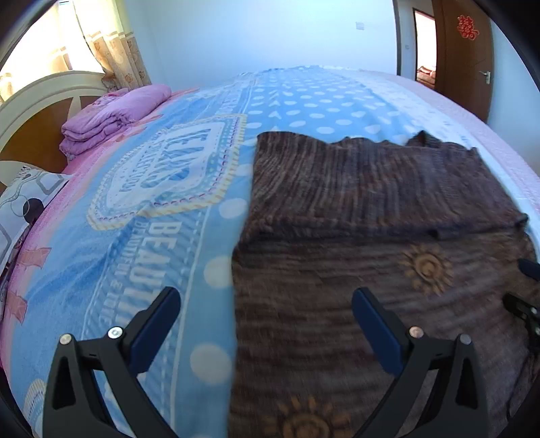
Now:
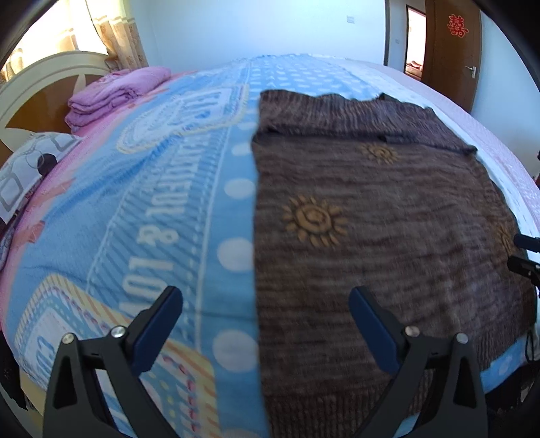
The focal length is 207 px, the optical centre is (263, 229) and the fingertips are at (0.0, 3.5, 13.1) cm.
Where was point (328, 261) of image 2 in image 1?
out of view
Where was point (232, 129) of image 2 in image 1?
[210, 216]
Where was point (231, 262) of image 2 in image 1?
out of view
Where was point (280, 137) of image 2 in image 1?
[278, 245]
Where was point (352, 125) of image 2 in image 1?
[391, 206]
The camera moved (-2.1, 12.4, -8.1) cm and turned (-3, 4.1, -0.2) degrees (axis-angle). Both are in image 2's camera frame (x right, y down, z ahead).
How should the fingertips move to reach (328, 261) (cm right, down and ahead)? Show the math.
In image 1: out of view, so can't triangulate
Depth ≈ 14.2 cm
Right of the camera ≈ 4.7 cm
Down from the camera ≈ 2.3 cm
From the fingertips = (right, down, depth) - fingertips = (4.7, 2.3, 14.2) - (0.0, 3.5, 13.1) = (4.7, -1.2, 1.1) cm
Is that point where the fingertips would close? maybe
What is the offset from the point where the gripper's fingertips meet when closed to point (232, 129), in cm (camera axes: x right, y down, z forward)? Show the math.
In image 1: (210, 216)
Lens distortion: too large to triangulate
Depth ≈ 27.9 cm
Right of the camera ≈ -4.7 cm
Down from the camera ≈ -14.8 cm
From the fingertips = (right, down, depth) - fingertips = (-4.7, -14.8, 27.9) - (0.0, 3.5, 13.1) = (-4.7, -18.3, 14.8) cm
Is that point where the fingertips would close? no
